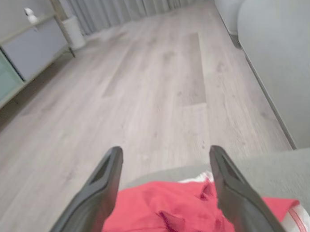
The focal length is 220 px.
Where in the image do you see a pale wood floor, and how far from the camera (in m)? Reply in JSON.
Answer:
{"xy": [156, 76], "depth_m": 1.599}

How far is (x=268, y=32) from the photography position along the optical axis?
33.36 inches

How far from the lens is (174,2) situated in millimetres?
3304

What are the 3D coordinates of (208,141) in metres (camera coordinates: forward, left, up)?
(0.921, -0.233, -0.107)

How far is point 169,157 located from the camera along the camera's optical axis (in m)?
0.918

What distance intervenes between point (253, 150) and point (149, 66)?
1.193m

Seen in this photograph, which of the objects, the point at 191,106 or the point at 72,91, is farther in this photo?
the point at 72,91

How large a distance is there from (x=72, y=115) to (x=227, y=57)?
1.136m

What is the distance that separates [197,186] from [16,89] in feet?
6.431

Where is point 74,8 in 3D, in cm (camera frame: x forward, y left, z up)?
(353.9, 124.3, 165.4)

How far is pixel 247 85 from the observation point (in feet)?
3.809

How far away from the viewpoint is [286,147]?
2.523 feet

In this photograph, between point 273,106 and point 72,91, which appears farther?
point 72,91

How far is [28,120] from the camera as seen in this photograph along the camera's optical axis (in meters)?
1.687

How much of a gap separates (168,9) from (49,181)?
3059 mm

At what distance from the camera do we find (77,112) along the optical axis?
152.9cm

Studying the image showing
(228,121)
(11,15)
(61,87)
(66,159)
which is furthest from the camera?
(11,15)

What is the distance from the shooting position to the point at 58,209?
0.881 metres
